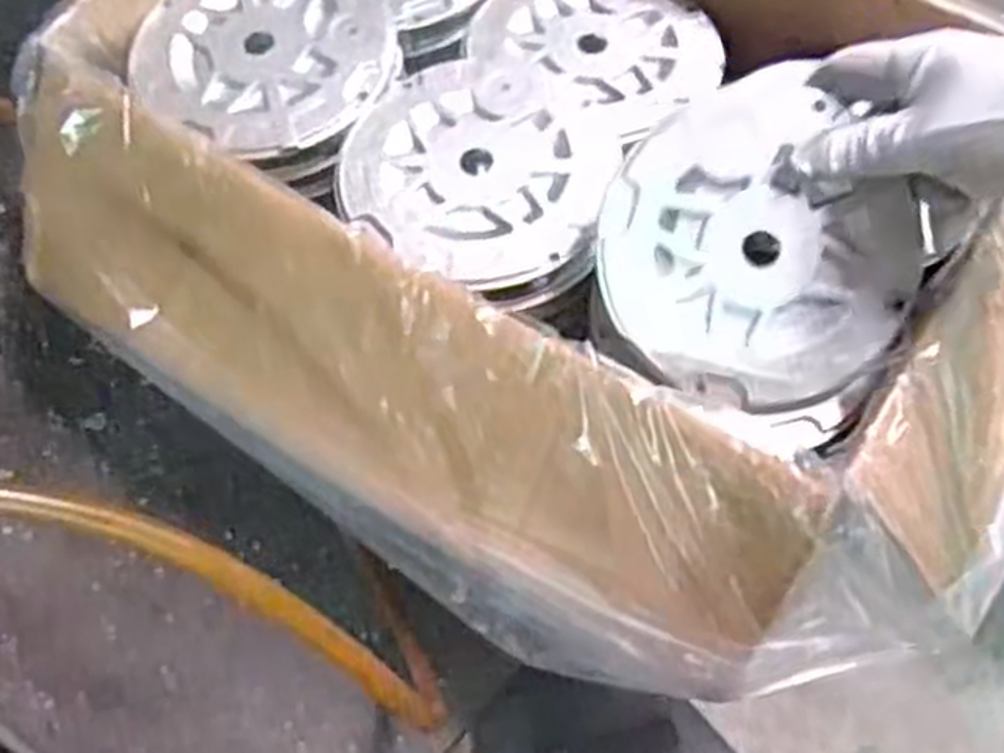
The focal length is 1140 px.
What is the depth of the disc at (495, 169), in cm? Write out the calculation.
Edge pixels: (347, 135), (591, 241)
Actual span ≈ 13.1 cm
Span in pixels = √((591 - 347)² + (241 - 135)²) = 266 px
Distance = focal length × actual span / span in pixels = 1140 × 13.1 / 266 = 56.1 cm
